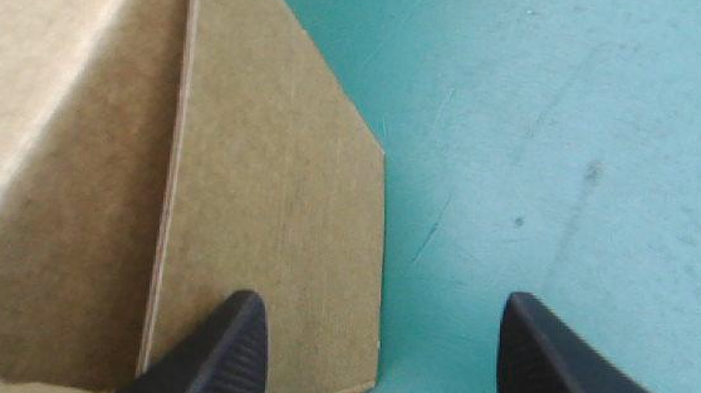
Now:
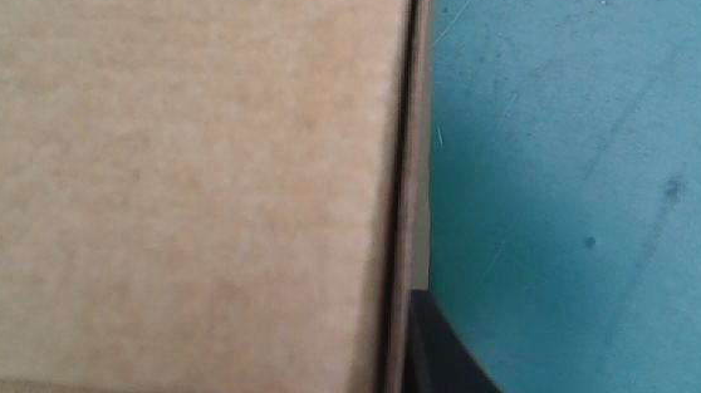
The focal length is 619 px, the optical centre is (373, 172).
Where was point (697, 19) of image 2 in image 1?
[611, 26]
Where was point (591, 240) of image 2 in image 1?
[519, 220]
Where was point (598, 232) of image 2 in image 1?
[526, 213]
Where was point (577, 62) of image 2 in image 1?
[507, 61]
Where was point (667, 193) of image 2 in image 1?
[587, 178]
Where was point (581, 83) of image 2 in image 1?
[510, 80]
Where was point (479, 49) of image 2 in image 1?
[420, 50]
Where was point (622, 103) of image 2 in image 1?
[546, 97]
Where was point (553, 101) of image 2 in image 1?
[485, 95]
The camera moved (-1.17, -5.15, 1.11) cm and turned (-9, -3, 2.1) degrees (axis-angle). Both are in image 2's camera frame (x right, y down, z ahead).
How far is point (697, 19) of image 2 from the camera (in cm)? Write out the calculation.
Same point in image 1: (611, 26)
Lens distortion: small
Corrected for the turn = (611, 26) rotated by (9, 3, -2.1) degrees = (655, -96)
Parallax in y = -96 - 19 = -115 px
Pixels from centre = -96 - 172 = -268 px
Depth = (focal length · move down - pixels from centre · move ahead) / parallax = (619 · (-5.15) - (-268) · 1.11) / (-115) = (-3187.85 - (-297.48)) / (-115) = -2890.37 / (-115) = 25.1 cm
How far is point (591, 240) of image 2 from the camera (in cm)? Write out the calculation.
Same point in image 1: (519, 220)
Lens distortion: small
Corrected for the turn = (519, 220) rotated by (9, 3, -2.1) degrees = (554, 116)
Parallax in y = 116 - 240 = -124 px
Pixels from centre = 116 - 172 = -56 px
Depth = (focal length · move down - pixels from centre · move ahead) / parallax = (619 · (-5.15) - (-56) · 1.11) / (-124) = (-3187.85 - (-62.16)) / (-124) = -3125.69 / (-124) = 25.2 cm
